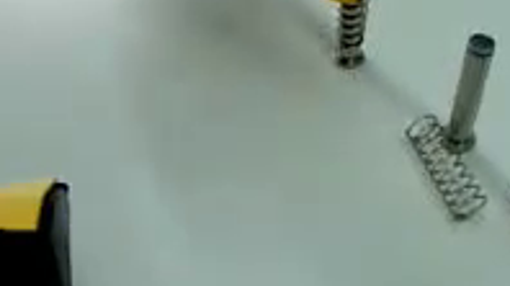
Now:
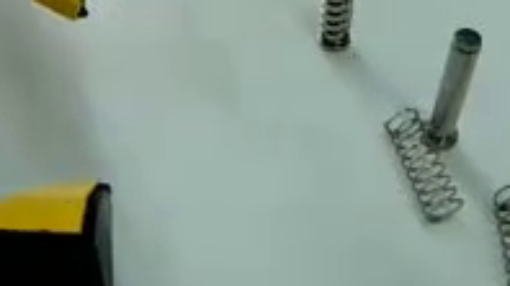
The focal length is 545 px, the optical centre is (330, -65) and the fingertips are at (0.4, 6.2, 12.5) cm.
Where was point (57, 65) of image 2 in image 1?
[78, 90]
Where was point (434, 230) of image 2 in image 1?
[457, 227]
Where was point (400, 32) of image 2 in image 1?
[413, 42]
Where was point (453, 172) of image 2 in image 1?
[475, 172]
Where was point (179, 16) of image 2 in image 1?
[196, 39]
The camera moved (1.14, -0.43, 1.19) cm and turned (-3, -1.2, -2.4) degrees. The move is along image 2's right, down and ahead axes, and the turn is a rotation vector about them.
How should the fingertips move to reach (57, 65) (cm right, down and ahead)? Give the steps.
Same point in image 1: (78, 90)
Lens distortion: too large to triangulate
Depth ≈ 24.1 cm
Right of the camera ≈ -13.5 cm
Down from the camera ≈ 6.5 cm
From the fingertips = (right, down, depth) - fingertips = (-13.5, 6.5, 24.1) - (0.4, 6.2, 12.5) = (-13.9, 0.3, 11.6) cm
Between the fingers? no
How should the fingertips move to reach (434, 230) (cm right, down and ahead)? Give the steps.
Same point in image 1: (457, 227)
Lens distortion: too large to triangulate
Depth ≈ 18.0 cm
Right of the camera ≈ 3.9 cm
Down from the camera ≈ 11.1 cm
From the fingertips = (right, down, depth) - fingertips = (3.9, 11.1, 18.0) - (0.4, 6.2, 12.5) = (3.5, 4.9, 5.5) cm
Between the fingers? no
